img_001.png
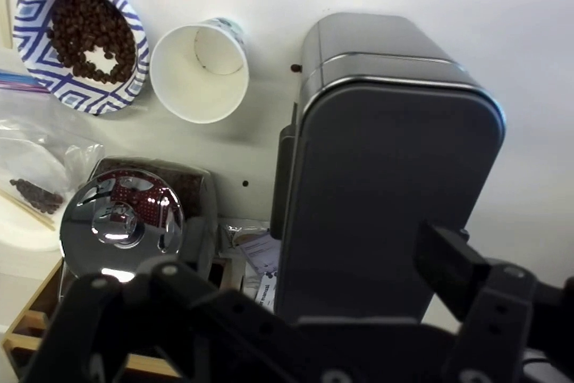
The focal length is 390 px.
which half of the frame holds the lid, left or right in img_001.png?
left

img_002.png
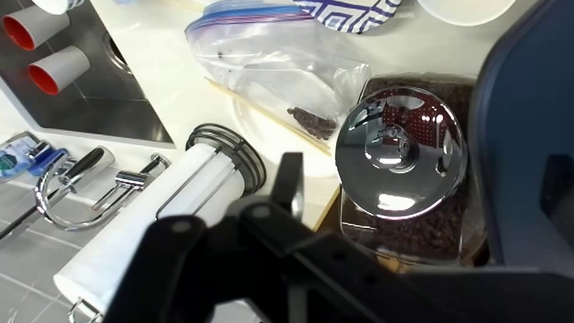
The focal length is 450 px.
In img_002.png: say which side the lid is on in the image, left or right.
right

